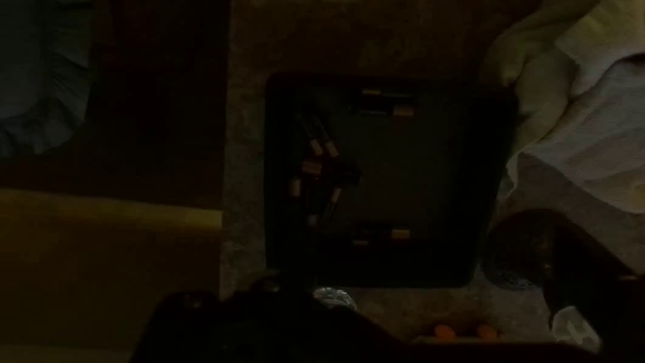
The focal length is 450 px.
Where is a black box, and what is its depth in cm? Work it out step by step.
Location: (416, 168)
Endpoints: (264, 178), (496, 190)
Span in pixels = sqrt((496 - 264)**2 + (190 - 178)**2) = 232 px
Actual span ~ 17.2 cm
Depth = focal length * actual span / span in pixels = 450 * 17.2 / 232 = 33.4 cm
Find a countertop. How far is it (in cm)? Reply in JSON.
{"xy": [410, 33], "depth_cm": 32.6}
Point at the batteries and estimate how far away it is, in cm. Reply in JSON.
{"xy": [402, 110], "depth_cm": 33.6}
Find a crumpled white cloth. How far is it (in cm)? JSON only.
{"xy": [642, 100], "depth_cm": 29.5}
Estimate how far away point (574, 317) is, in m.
0.343
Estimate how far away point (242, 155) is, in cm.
36.0
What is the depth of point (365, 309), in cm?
44.4
